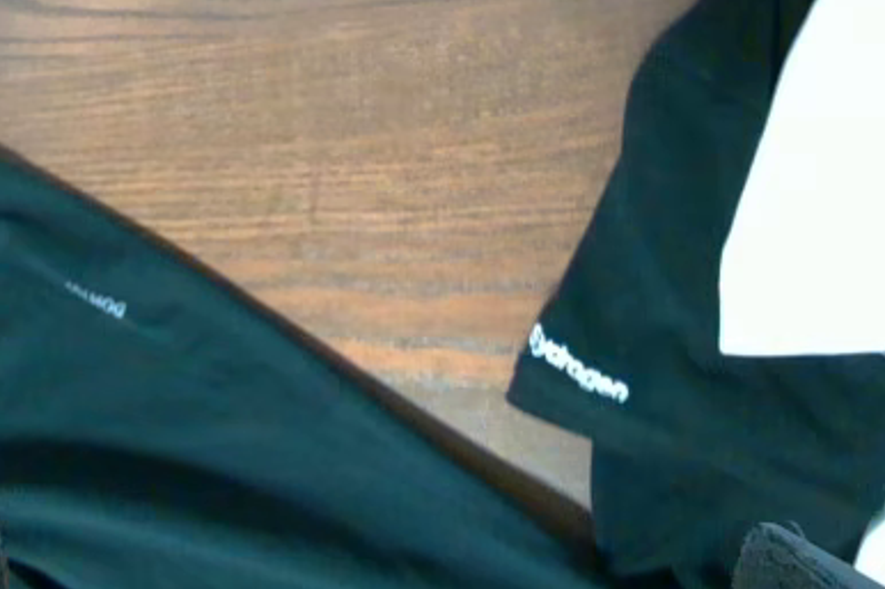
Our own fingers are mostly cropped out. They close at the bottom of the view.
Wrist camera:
Q: To get my fingers lined up with the black cloth located at (746, 443), which way and how far do I move sideways?
a: 15.1 centimeters to the left
b: 15.1 centimeters to the right
A: b: 15.1 centimeters to the right
Q: So how far away from us is the black cloth located at (746, 443) in this picture?
a: 126.6 centimeters
b: 48.3 centimeters
c: 78.2 centimeters
d: 29.9 centimeters
A: d: 29.9 centimeters
